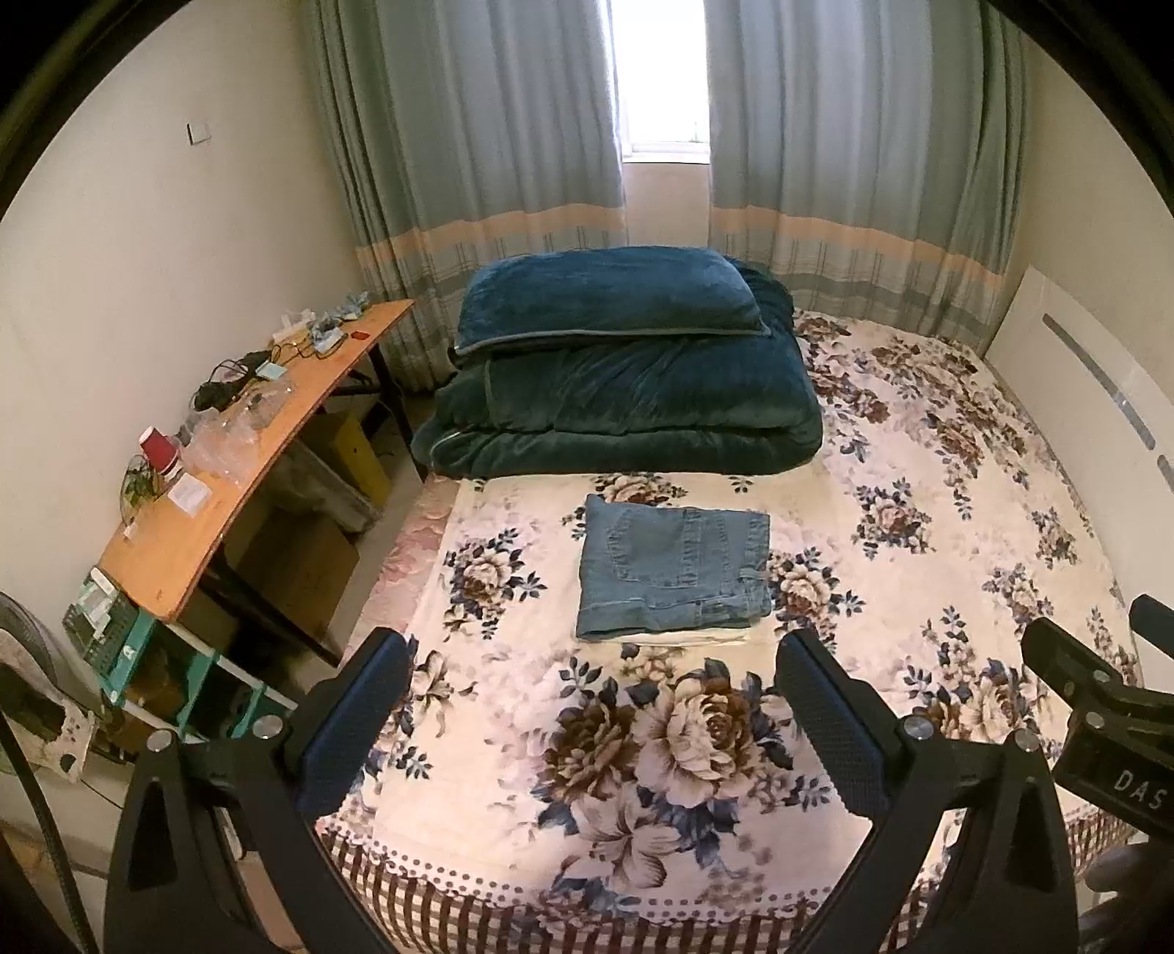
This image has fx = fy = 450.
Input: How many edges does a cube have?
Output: Twelve edges
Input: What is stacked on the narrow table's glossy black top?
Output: The tabletop is orange-brown, not black.
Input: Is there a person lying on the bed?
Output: No, nobody is lying on the bed.
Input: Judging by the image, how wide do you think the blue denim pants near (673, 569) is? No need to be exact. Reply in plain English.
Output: Approximately 33 centimetres.
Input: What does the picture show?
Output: A bedroom seen past a gripper's dark jaws, with folded clothing and bedding on a patterned bed, a cluttered narrow table, and curtains around a bright window.
